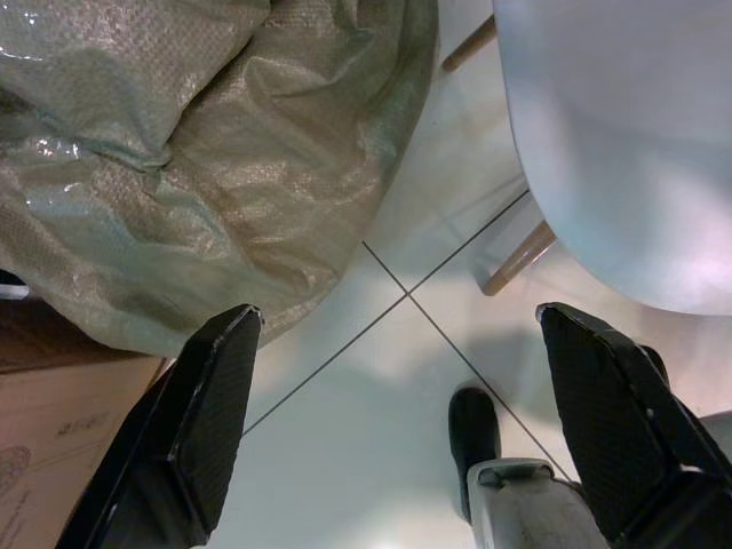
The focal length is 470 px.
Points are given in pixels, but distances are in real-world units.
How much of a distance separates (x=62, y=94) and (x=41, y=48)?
28 mm

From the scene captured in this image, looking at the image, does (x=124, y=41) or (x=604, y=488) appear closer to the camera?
(x=604, y=488)

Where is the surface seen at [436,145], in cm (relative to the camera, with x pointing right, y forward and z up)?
(10.5, 69.4, 18.9)

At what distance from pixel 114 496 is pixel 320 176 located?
40.7cm

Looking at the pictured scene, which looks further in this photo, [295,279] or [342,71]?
[295,279]

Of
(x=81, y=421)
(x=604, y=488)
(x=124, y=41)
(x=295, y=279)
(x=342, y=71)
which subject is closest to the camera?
(x=604, y=488)

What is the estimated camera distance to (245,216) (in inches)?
16.89

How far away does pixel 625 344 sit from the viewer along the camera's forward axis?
0.274 feet

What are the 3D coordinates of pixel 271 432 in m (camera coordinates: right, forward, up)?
(-0.141, 0.699, -0.241)

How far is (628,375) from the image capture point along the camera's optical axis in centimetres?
7.8

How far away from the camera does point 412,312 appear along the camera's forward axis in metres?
0.686

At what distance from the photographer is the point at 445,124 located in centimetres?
68.9

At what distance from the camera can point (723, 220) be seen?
0.268 metres

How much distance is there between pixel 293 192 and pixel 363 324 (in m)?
0.296

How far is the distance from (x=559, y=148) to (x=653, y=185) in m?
0.058

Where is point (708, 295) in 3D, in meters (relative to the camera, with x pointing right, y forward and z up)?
(0.200, 0.268, -0.014)

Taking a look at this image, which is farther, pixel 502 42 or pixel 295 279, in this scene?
pixel 295 279

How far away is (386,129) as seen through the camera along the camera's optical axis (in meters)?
0.467

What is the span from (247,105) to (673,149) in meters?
0.302

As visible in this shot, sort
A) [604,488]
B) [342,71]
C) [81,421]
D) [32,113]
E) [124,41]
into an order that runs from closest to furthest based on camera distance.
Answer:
[604,488] → [124,41] → [32,113] → [342,71] → [81,421]

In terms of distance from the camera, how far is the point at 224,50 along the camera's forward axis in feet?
0.993

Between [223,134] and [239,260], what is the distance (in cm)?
11.6

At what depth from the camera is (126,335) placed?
495 mm
